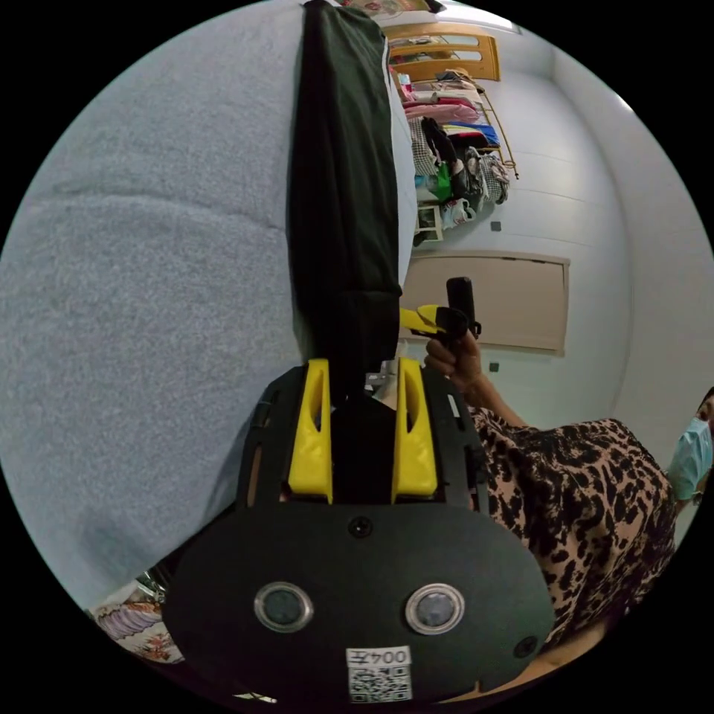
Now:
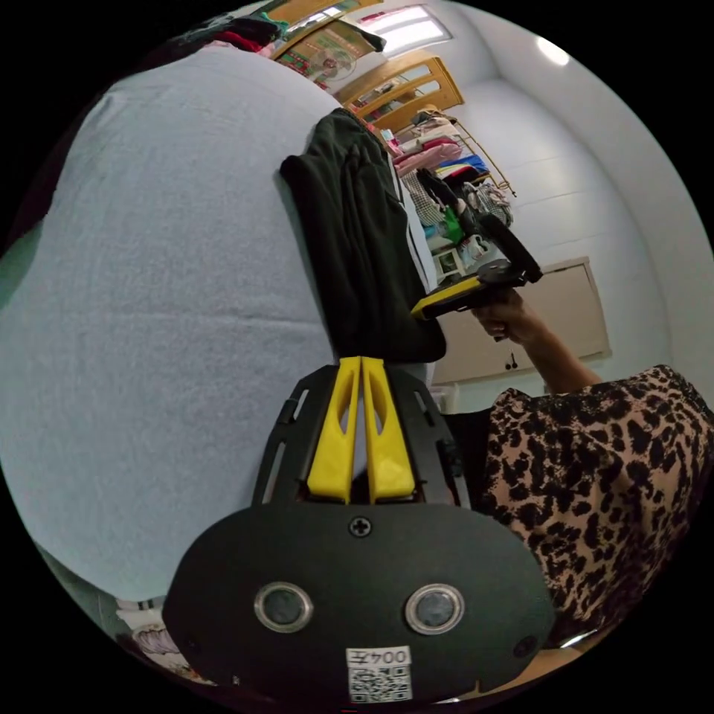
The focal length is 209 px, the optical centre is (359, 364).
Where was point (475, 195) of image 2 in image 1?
[477, 162]
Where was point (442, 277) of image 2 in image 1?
[417, 231]
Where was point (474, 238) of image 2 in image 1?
[462, 202]
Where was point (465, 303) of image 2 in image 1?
moved
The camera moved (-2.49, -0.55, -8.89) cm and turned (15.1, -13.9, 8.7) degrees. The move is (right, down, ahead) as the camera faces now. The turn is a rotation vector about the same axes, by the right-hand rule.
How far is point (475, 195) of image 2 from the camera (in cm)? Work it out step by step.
In image 1: (477, 162)
Lens distortion: too large to triangulate
Depth ≈ 125.3 cm
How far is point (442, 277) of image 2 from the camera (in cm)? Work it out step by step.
In image 1: (417, 231)
Lens distortion: too large to triangulate
Depth ≈ 170.6 cm
